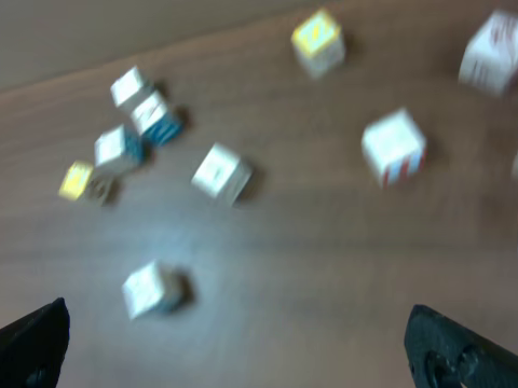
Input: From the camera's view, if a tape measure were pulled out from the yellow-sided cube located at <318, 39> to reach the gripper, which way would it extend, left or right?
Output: left
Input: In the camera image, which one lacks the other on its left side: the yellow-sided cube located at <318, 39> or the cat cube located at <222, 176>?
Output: the cat cube
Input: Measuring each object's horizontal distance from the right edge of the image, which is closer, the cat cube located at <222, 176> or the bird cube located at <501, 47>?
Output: the bird cube
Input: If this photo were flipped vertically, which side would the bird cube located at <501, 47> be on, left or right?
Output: right
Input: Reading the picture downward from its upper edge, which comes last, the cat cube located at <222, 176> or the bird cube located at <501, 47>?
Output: the cat cube
